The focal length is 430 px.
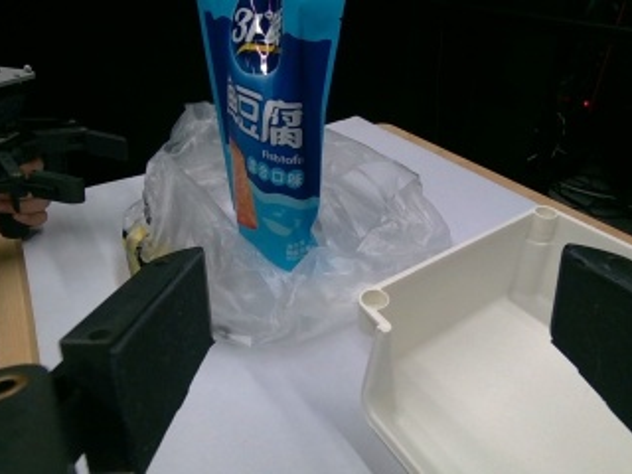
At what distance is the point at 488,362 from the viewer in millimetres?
311

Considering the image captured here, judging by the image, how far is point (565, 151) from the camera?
6.290ft

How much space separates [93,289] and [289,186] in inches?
7.98

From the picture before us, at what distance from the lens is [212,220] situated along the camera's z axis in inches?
13.32

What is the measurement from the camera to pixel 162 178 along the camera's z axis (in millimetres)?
389

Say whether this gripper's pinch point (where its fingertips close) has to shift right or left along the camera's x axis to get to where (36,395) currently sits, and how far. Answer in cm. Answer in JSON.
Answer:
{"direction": "left", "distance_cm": 5.2}

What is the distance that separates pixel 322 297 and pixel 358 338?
0.168 ft

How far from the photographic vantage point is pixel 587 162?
78.80 inches

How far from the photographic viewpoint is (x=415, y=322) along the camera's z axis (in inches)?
11.95

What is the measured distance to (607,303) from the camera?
7.6 cm

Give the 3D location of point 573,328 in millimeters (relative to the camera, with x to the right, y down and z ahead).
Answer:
(54, 19, 86)

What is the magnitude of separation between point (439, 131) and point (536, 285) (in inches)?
60.58

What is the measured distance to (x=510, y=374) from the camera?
0.991 ft

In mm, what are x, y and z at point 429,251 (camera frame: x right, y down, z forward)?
(94, 12, 349)

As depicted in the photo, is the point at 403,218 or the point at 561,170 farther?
the point at 561,170

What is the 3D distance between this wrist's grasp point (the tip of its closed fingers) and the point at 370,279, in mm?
226

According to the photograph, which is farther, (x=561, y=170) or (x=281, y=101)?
(x=561, y=170)

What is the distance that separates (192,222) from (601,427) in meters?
0.324

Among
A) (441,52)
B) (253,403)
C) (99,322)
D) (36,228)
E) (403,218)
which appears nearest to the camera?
(99,322)

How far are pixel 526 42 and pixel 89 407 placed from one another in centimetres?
179.4

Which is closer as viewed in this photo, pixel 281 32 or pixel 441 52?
pixel 281 32

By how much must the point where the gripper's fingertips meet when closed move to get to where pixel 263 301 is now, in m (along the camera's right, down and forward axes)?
(-0.052, 0.038, 0.191)

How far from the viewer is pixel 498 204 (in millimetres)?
499

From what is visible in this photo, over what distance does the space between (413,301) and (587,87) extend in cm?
207.4

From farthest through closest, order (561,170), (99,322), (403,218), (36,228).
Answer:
(561,170)
(36,228)
(403,218)
(99,322)

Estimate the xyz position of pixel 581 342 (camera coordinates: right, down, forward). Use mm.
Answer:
(54, 22, 84)

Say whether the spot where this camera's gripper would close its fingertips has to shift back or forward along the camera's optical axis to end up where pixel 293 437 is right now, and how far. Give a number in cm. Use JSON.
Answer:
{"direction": "forward", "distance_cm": 16.1}
